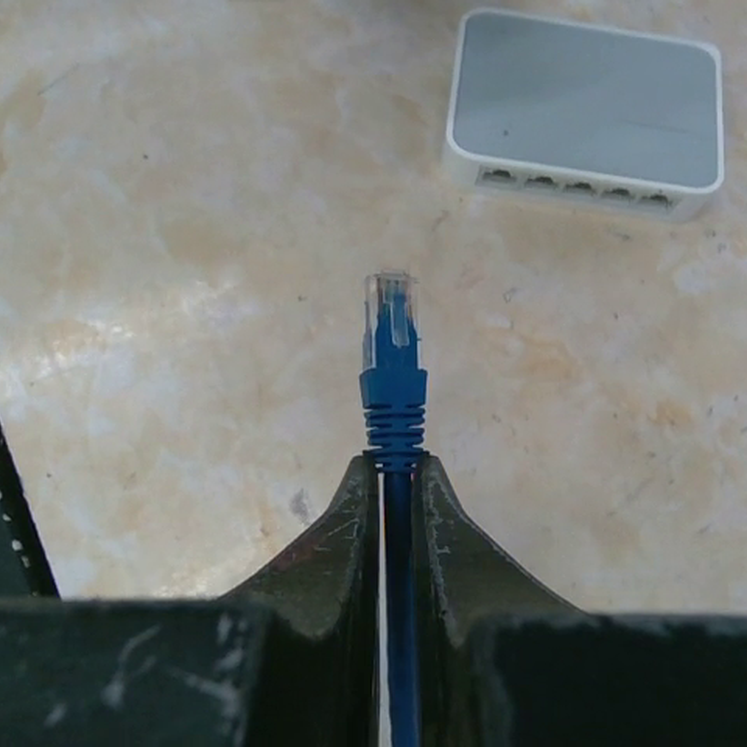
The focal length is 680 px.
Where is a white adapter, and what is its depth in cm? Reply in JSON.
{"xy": [587, 101], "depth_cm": 24.9}
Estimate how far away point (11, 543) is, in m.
0.209
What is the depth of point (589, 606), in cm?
21.9
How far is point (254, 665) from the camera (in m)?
0.032
